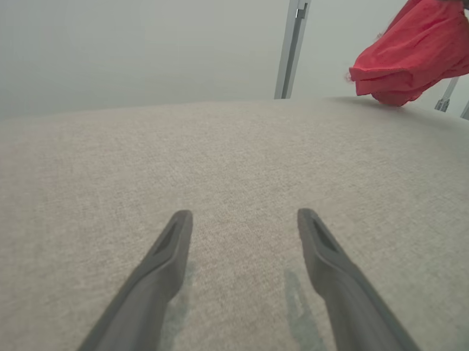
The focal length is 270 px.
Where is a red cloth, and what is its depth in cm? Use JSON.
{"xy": [425, 51], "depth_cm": 33.8}
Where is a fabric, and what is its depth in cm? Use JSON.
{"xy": [43, 196], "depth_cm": 14.0}
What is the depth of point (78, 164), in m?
0.17
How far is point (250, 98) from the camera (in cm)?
71.1
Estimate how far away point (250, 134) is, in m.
0.24
